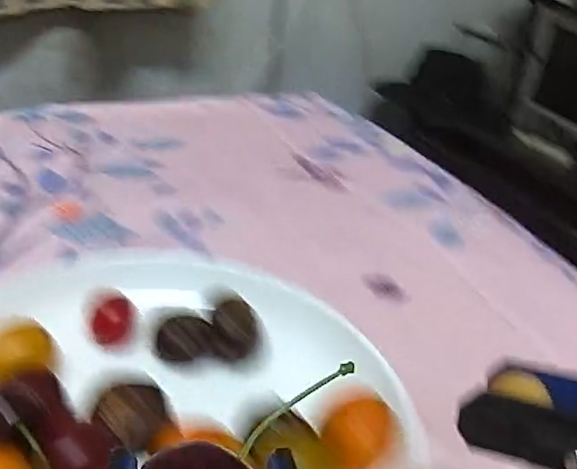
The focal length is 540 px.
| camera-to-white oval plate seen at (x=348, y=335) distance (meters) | 0.305 |
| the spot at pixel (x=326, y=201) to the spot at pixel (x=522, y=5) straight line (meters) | 1.440 |
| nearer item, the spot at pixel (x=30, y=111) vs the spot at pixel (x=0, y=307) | spot at pixel (x=0, y=307) |
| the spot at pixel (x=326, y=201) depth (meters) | 0.515 |
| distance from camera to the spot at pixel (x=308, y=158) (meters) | 0.598 |
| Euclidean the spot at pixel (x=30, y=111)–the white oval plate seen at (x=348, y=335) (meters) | 0.457 |
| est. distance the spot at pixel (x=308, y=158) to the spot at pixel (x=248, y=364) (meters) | 0.338 |
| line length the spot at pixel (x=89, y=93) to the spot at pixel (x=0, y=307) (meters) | 0.862 |
